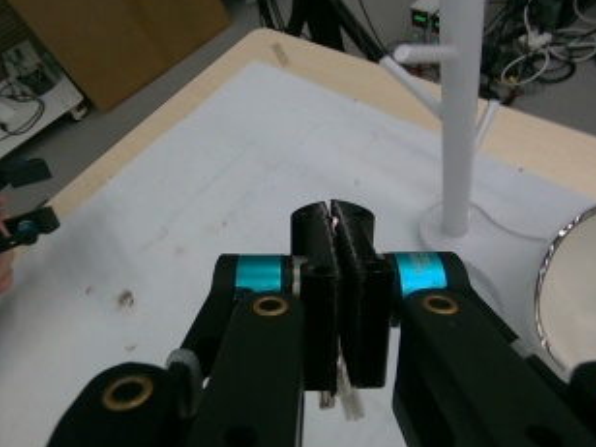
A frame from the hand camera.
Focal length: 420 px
Who's farther from the camera here, the side peg at (415, 55) or the spot at (480, 88)? the spot at (480, 88)
What's the distance from my viewpoint to the spot at (523, 182), in mm? A rough figure will do. Spell it out. three hundred seventy-four millimetres
Between the spot at (266, 126) and the spot at (587, 393), which is nearer the lens? the spot at (587, 393)
What's the camera depth reading for the spot at (355, 12), in mm? A rough figure will do. Spell it out. one thousand seven hundred eighty-six millimetres
Let me check the distance from the side peg at (415, 55) to the spot at (266, 126). Use mm. A rough figure will do. Spell it out. three hundred forty-two millimetres
distance the spot at (355, 12) and the spot at (480, 88)
Use mm. A rough figure will do. Spell it out. seven hundred sixty-one millimetres
